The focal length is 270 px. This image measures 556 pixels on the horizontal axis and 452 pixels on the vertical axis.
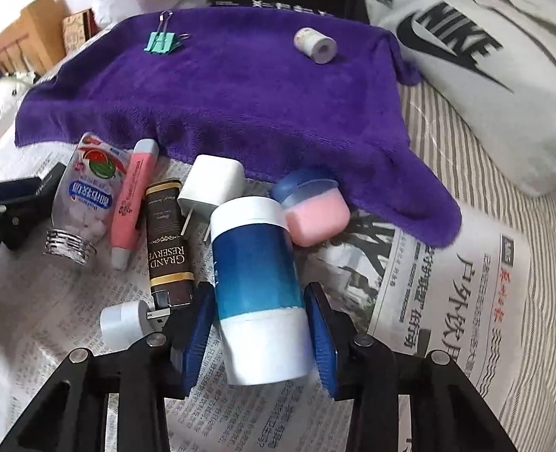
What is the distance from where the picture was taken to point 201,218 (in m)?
0.134

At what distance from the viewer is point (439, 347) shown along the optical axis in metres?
0.111

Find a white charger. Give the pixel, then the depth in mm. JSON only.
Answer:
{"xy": [210, 184], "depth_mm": 126}

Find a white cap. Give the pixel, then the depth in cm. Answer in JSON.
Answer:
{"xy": [122, 321], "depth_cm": 9.4}

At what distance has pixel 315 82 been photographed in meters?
0.200

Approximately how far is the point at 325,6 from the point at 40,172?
38.6cm

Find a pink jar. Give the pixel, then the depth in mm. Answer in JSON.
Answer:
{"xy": [315, 209], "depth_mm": 128}

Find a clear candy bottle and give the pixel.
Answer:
(89,196)

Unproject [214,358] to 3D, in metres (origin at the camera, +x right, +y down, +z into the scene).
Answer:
(-0.029, 0.062, 0.110)

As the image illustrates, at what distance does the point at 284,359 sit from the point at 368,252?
78 millimetres

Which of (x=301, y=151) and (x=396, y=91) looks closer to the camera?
(x=301, y=151)

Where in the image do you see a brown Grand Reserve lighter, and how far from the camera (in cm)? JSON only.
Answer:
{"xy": [169, 248], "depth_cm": 12.4}

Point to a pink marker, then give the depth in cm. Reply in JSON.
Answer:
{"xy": [132, 205], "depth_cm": 13.3}

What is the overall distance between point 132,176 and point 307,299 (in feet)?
0.399

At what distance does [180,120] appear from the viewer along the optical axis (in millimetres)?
135

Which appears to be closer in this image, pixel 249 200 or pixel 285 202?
pixel 249 200

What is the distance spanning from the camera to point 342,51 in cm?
22.5

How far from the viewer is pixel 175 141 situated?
14.8cm

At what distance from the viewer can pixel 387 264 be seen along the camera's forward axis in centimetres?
13.4

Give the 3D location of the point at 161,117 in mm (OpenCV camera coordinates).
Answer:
(-68, -64, 136)

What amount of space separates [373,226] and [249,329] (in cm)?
9.3

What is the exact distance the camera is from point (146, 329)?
0.100 meters

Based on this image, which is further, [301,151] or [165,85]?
[165,85]
